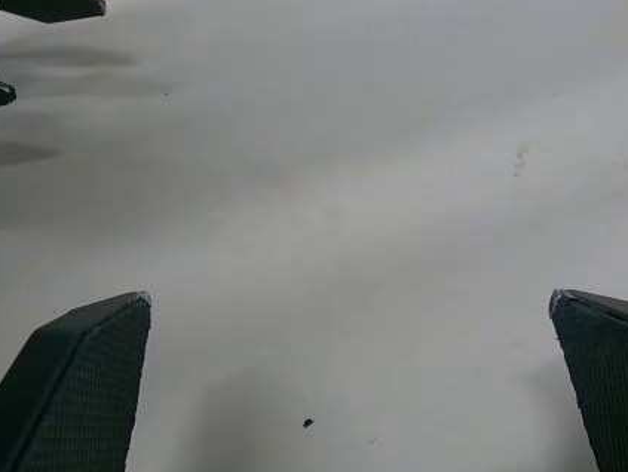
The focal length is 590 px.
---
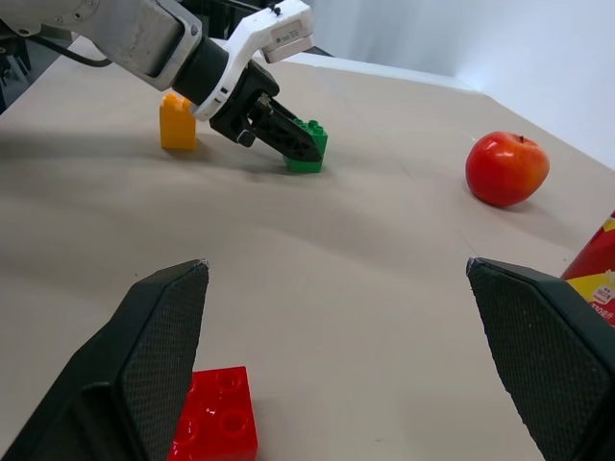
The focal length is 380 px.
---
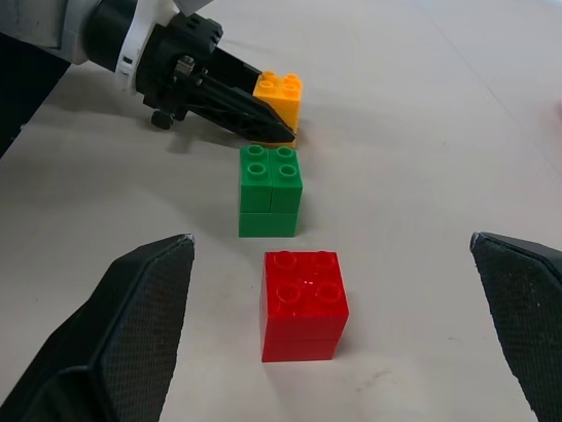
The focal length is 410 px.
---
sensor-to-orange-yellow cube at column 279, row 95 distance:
0.271 metres
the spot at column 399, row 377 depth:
0.174 metres
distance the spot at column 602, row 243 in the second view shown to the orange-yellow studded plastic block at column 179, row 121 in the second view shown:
0.333 metres
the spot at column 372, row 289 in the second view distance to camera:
0.246 metres
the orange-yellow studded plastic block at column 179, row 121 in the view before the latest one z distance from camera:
0.335 metres
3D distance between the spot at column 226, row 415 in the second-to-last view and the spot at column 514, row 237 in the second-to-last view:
0.298 metres
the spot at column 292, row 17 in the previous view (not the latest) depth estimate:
0.295 metres
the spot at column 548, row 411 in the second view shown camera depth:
0.071 metres
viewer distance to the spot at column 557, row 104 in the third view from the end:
0.214 metres
